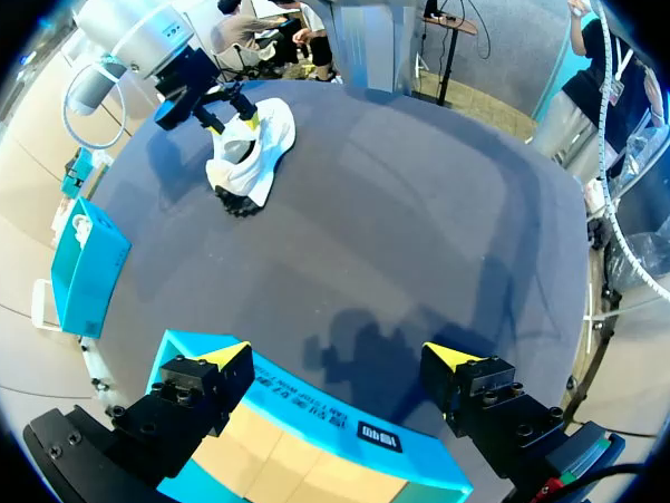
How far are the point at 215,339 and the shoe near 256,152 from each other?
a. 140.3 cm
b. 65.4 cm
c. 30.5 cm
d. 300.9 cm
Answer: c
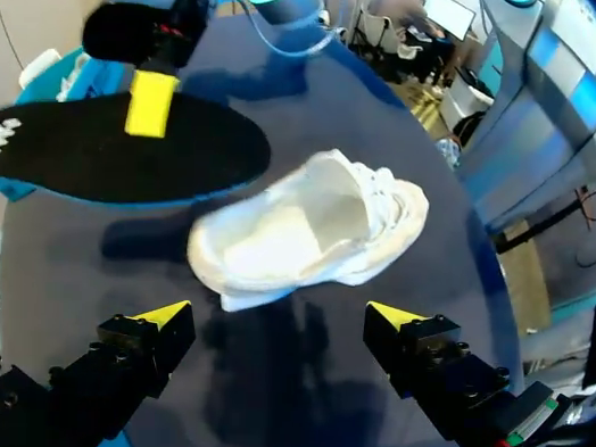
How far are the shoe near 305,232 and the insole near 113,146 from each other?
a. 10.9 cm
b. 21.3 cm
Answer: b
